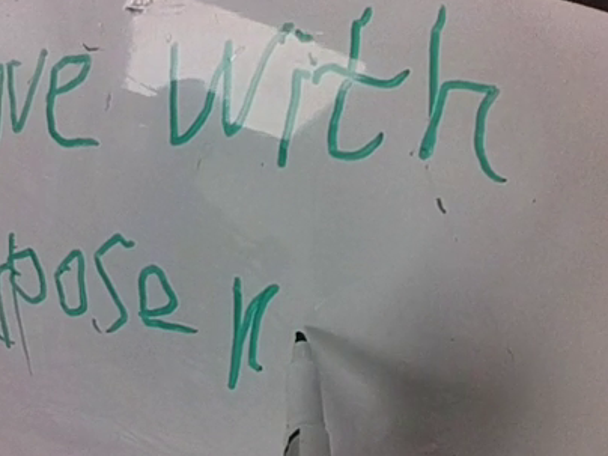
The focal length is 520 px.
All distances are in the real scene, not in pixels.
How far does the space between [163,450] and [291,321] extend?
0.071 meters

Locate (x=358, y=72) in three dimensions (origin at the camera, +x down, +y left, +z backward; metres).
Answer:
(-0.036, -0.013, -0.117)

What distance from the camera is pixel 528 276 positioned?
12.2cm

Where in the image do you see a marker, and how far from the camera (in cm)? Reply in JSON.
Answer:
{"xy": [307, 444], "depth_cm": 9.7}

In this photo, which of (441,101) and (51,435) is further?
(51,435)

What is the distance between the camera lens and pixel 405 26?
11.2cm

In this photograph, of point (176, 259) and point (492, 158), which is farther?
point (176, 259)

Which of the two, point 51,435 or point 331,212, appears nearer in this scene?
point 331,212

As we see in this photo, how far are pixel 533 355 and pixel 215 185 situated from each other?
0.313 feet

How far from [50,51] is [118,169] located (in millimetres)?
40

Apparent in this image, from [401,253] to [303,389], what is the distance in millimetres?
41

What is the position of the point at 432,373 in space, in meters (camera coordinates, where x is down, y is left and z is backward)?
(0.039, -0.035, -0.134)

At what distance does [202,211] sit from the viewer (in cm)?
13.4

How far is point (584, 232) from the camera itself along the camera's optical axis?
11.6cm

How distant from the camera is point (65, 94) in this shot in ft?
0.433

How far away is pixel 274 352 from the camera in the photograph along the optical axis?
14.1cm

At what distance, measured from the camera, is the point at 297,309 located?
0.136 meters

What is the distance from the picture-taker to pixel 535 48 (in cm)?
10.8
